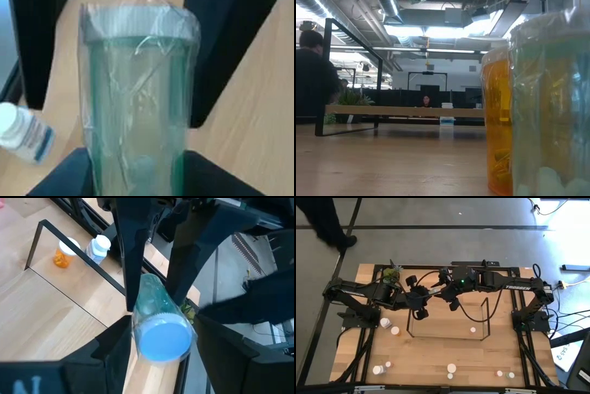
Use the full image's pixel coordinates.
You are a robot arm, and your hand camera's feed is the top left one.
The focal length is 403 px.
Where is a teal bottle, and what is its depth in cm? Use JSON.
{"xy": [134, 136], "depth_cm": 9.1}
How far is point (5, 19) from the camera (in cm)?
202.4
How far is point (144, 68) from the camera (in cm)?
8.9
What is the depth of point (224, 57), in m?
0.103
